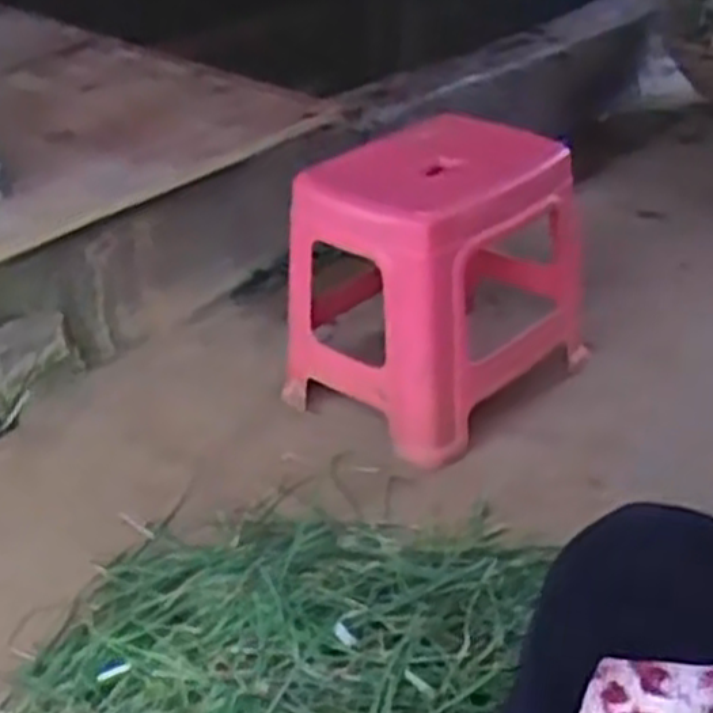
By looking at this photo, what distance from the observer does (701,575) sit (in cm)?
45.9

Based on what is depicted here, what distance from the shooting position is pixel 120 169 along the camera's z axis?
1.490 meters

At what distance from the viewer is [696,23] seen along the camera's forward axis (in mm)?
2540

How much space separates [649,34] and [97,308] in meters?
1.630

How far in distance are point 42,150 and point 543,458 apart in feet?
2.811

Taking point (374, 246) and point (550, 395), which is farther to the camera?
point (550, 395)

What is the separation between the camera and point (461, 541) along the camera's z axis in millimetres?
1154

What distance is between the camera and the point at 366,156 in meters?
1.305

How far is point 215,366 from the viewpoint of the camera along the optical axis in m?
1.465

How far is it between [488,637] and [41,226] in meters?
0.849

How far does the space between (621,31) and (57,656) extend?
6.503 ft

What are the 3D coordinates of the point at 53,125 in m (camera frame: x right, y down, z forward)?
(-0.455, -0.346, 1.671)

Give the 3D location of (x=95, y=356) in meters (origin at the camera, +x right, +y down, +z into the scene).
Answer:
(-0.379, 0.002, 1.584)

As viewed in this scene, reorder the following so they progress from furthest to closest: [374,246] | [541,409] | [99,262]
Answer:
[99,262] → [541,409] → [374,246]

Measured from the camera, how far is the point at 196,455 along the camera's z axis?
1.243 m

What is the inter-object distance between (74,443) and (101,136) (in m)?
0.543

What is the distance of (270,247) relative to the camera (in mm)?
1715

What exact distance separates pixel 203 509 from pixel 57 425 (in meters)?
0.264

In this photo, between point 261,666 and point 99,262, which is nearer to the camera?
point 261,666

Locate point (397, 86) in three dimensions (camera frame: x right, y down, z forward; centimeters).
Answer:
(7.8, -49.9, 201.3)

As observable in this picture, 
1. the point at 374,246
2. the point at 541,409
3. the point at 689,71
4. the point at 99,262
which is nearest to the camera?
the point at 374,246

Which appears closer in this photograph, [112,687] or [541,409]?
[112,687]

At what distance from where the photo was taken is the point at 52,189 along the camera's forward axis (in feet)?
4.758
